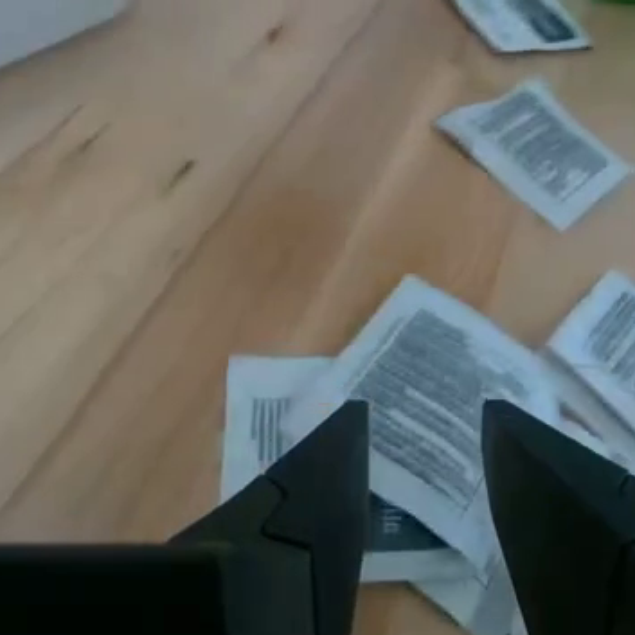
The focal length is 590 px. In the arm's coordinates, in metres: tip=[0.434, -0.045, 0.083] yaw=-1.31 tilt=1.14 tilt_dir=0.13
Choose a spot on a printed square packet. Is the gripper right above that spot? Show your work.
Printed square packet: pixel (427, 387)
Going straight down, the gripper lands at: (384, 504)
Error right in the picture ≈ 0.010 m
Error up in the picture ≈ 0.030 m
Picture right, in the arm's axes = (cos(yaw), sin(yaw)) = (cos(-1.31), sin(-1.31)) = (0.258, -0.966)
Picture up, in the arm's axes = (-sin(yaw), cos(yaw)) = (0.966, 0.258)
Move = error right × picture right + error up × picture up = 0.010 × (0.258, -0.966) + 0.030 × (0.966, 0.258) = (0.032, -0.002) m
Goal = tip + move = (0.434, -0.045) + (0.032, -0.002) = (0.466, -0.047) m
Distance to move = √(0.032² + (-0.002)²) = 0.032 m
Lined up (within 0.02 m)? 0.032 ≥ 0.02, so no
